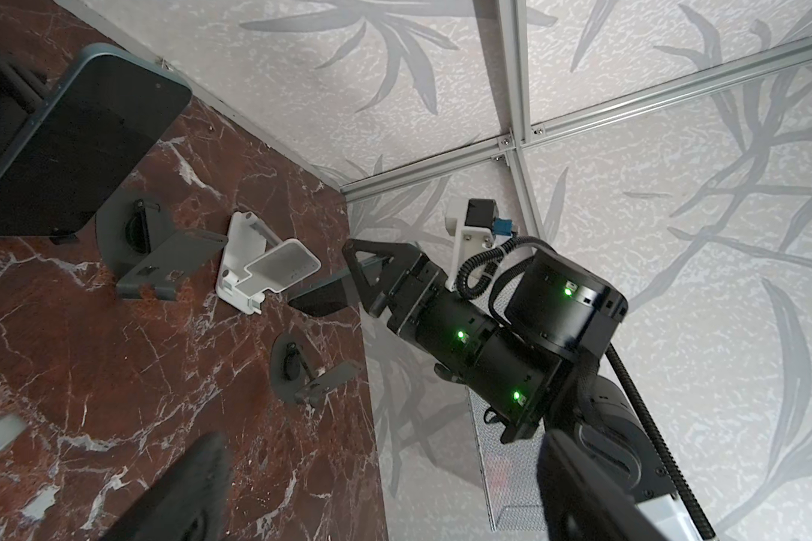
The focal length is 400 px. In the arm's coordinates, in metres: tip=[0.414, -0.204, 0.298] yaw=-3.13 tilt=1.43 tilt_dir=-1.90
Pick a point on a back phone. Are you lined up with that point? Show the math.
Back phone: at (115, 101)
Going straight down, the gripper lands: left of the image
Offset right in the image ≈ -0.036 m (measured in the arm's xy plane; from this camera angle, the point appears right of the landing spot)
Offset up in the image ≈ 0.185 m
Image right, in the arm's axes = (cos(yaw), sin(yaw)) = (cos(-3.13), sin(-3.13)) = (-1.000, -0.012)
Image up, in the arm's axes = (-sin(yaw), cos(yaw)) = (0.012, -1.000)
Move = offset right × image right + offset up × image up = -0.036 × (-1.000, -0.012) + 0.185 × (0.012, -1.000) = (0.038, -0.185) m
New position = tip + move = (0.414, -0.204) + (0.038, -0.185) = (0.452, -0.389) m
Distance to move = √(0.038² + (-0.185)²) = 0.189 m
Lined up (within 0.02 m)? 0.189 ≥ 0.02, so no
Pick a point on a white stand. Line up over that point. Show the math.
White stand: at (255, 271)
Going straight down, the gripper lands: left of the image
Offset right in the image ≈ 0.193 m
Offset up in the image ≈ 0.247 m
Image right, in the arm's axes = (cos(yaw), sin(yaw)) = (cos(-3.13), sin(-3.13)) = (-1.000, -0.012)
Image up, in the arm's axes = (-sin(yaw), cos(yaw)) = (0.012, -1.000)
Move = offset right × image right + offset up × image up = 0.193 × (-1.000, -0.012) + 0.247 × (0.012, -1.000) = (-0.190, -0.249) m
New position = tip + move = (0.414, -0.204) + (-0.190, -0.249) = (0.224, -0.453) m
Distance to move = √((-0.190)² + (-0.249)²) = 0.313 m
Lined up before moving (within 0.02 m)? 0.313 ≥ 0.02, so no
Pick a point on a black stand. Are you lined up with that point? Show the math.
Black stand: at (151, 254)
Going straight down, the gripper lands: left of the image
Offset right in the image ≈ 0.072 m
Offset up in the image ≈ 0.183 m
Image right, in the arm's axes = (cos(yaw), sin(yaw)) = (cos(-3.13), sin(-3.13)) = (-1.000, -0.012)
Image up, in the arm's axes = (-sin(yaw), cos(yaw)) = (0.012, -1.000)
Move = offset right × image right + offset up × image up = 0.072 × (-1.000, -0.012) + 0.183 × (0.012, -1.000) = (-0.070, -0.184) m
New position = tip + move = (0.414, -0.204) + (-0.070, -0.184) = (0.344, -0.388) m
Distance to move = √((-0.070)² + (-0.184)²) = 0.197 m
Lined up (within 0.02 m)? 0.197 ≥ 0.02, so no
